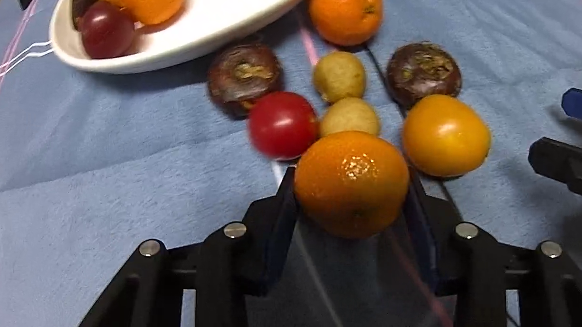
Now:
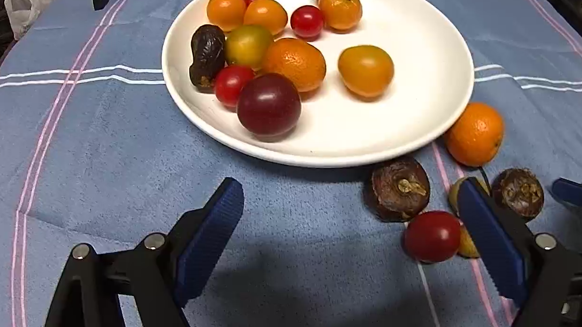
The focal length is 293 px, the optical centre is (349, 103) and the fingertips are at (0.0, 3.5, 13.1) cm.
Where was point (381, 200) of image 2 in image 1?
[216, 91]
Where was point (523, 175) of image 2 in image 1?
[421, 49]
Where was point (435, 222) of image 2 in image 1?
[275, 105]
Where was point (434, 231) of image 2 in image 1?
[273, 115]
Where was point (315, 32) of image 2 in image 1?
out of view
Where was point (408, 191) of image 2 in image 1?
[248, 76]
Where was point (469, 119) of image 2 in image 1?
out of view
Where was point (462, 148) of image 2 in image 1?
[325, 22]
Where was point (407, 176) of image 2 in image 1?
[247, 59]
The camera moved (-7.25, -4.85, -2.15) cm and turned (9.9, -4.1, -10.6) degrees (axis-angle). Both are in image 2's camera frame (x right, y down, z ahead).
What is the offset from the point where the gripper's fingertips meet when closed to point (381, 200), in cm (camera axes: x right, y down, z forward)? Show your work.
Match in image 1: (216, 91)
Lens distortion: small
Without the rotation = (216, 91) rotated by (-9.9, 4.1, 10.6) degrees = (240, 119)
Parallax in x = 240 − 381 = -141 px
Pixels from centre = 240 − 349 = -109 px
Depth = (focal length × move right − pixels from centre × move ahead) / parallax = (293 × (-7.25) − (-109) × (-2.15)) / (-141) = (-2124.25 − 234.35) / (-141) = -2358.6 / (-141) = 16.7 cm
Right of the camera ≈ 1.9 cm
Down from the camera ≈ 5.8 cm
From the fingertips = (right, down, depth) − fingertips = (1.9, 5.8, 16.7) − (0.0, 3.5, 13.1) = (1.9, 2.3, 3.6) cm
Would the fingertips close on that exact spot? no
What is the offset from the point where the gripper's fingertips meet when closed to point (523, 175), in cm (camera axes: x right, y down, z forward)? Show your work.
Match in image 1: (421, 49)
Lens distortion: too large to triangulate
Depth ≈ 17.8 cm
Right of the camera ≈ 12.4 cm
Down from the camera ≈ 5.2 cm
From the fingertips = (right, down, depth) − fingertips = (12.4, 5.2, 17.8) − (0.0, 3.5, 13.1) = (12.4, 1.7, 4.7) cm
Would the fingertips close on that exact spot? no
